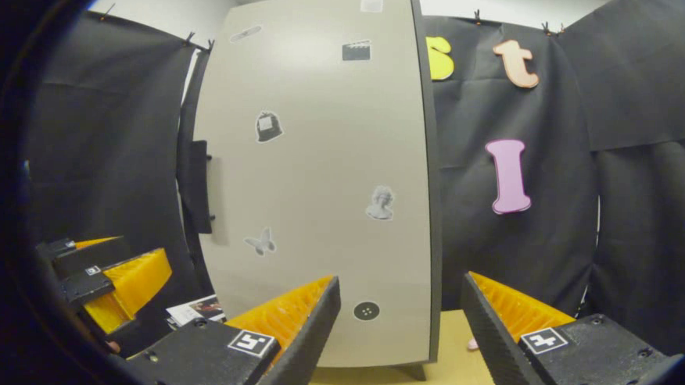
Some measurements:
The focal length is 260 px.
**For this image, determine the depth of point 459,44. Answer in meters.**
About 0.861 meters.

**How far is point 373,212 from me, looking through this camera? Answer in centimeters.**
About 35.7 centimeters.

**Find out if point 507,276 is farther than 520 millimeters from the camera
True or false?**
True.

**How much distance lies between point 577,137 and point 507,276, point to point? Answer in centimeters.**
About 74.8 centimeters.

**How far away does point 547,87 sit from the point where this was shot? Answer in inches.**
About 27.2 inches.

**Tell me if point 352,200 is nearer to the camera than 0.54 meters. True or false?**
True.

